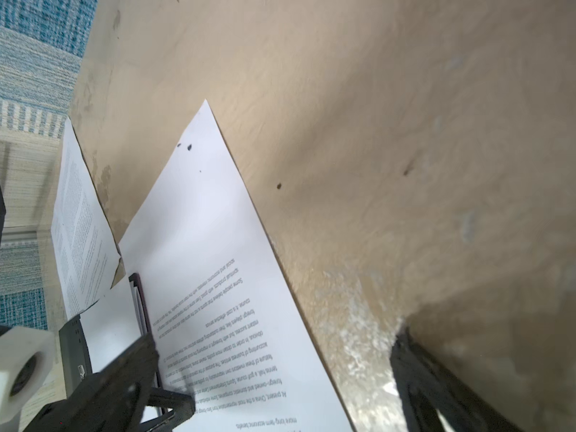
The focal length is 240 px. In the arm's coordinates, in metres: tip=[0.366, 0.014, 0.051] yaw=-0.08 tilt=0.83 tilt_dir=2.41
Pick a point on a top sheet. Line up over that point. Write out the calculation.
Top sheet: at (234, 344)
Spot straight below the gripper: (319, 320)
Offset right in the picture ≈ -0.064 m
Offset up in the picture ≈ -0.031 m
Picture right, in the arm's axes = (cos(yaw), sin(yaw)) = (cos(-0.08), sin(-0.08)) = (0.997, -0.080)
Picture up, in the arm's axes = (-sin(yaw), cos(yaw)) = (0.080, 0.997)
Move = offset right · picture right + offset up · picture up = -0.064 · (0.997, -0.080) + (-0.031) · (0.080, 0.997) = (-0.066, -0.026) m
New position = tip + move = (0.366, 0.014) + (-0.066, -0.026) = (0.300, -0.012) m
Length of the move = √((-0.066)² + (-0.026)²) = 0.071 m
Lined up already (within 0.02 m)? 0.071 ≥ 0.02, so no
